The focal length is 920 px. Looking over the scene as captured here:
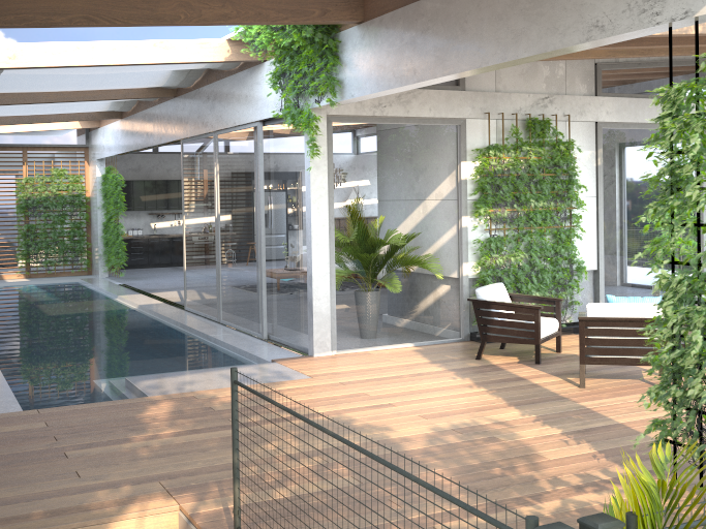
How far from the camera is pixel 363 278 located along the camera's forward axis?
408 inches

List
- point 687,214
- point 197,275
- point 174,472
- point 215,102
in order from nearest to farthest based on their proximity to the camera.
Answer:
point 687,214 → point 174,472 → point 215,102 → point 197,275

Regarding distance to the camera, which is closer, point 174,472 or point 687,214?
point 687,214

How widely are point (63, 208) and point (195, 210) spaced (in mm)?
9032

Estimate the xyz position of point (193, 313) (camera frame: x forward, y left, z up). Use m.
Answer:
(14.30, 2.46, -0.75)

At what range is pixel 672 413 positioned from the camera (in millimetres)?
5406

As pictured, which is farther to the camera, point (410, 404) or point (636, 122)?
point (636, 122)

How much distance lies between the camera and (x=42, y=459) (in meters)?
6.35

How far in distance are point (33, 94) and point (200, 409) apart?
8054mm

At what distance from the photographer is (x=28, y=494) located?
221 inches

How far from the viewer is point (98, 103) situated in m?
17.0

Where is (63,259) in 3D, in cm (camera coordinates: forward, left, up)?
(2175, 682, 12)

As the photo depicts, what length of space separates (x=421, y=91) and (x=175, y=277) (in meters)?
11.8

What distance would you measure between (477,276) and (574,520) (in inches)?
243

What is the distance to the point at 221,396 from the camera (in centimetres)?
821

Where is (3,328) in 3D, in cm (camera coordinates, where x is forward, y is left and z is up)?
(1360, 512, -92)

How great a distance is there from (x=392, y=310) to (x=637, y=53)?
4.46 m

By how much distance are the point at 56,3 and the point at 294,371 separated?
4.15 metres

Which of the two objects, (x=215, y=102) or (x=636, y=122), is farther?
(x=215, y=102)

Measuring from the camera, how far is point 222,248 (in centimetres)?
1291

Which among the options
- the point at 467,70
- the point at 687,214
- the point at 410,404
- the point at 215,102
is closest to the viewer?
the point at 687,214

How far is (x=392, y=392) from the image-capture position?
8220mm

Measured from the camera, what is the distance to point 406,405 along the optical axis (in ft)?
25.2
